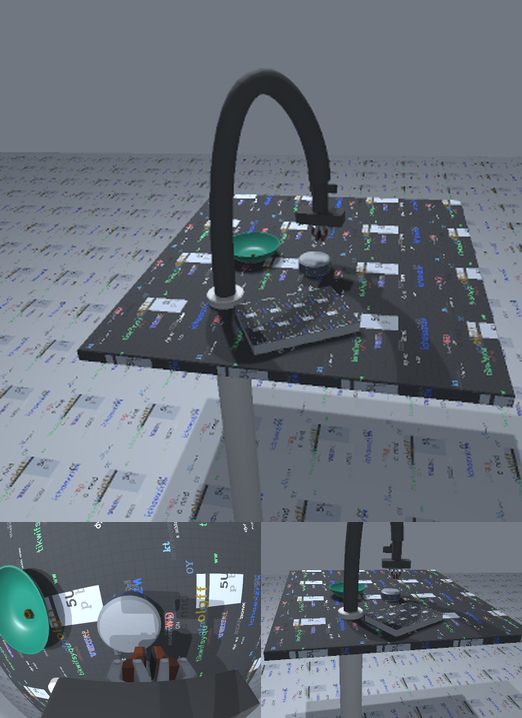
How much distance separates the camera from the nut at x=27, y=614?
About 188 mm.
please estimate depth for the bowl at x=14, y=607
About 184 mm.
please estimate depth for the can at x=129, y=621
About 164 mm.
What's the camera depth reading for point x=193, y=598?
About 188 mm.
